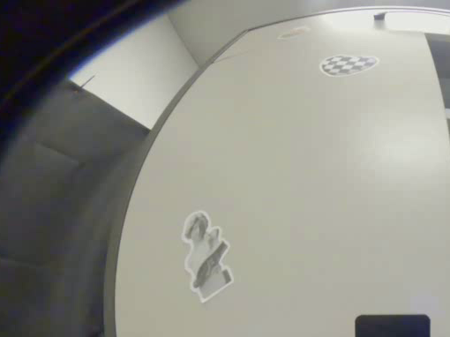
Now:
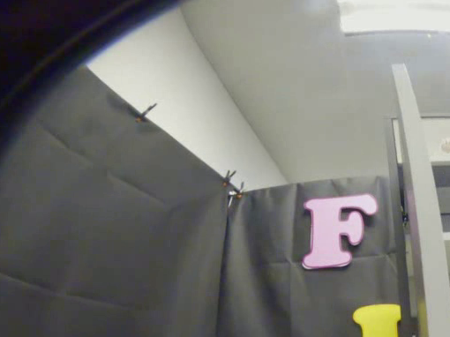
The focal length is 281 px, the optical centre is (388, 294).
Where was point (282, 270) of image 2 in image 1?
hidden
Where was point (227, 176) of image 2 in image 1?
[146, 125]
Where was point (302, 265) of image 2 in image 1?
hidden
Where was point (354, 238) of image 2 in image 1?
hidden
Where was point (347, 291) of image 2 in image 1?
hidden
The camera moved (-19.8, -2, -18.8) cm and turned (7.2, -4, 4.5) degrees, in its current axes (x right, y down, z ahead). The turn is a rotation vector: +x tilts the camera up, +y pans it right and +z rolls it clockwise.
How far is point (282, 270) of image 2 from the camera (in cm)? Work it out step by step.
Same point in image 1: hidden, so can't triangulate
Depth by eye ≈ 73.5 cm
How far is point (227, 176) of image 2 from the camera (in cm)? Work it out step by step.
Same point in image 1: (146, 125)
Lens distortion: too large to triangulate
Depth by eye ≈ 78.9 cm
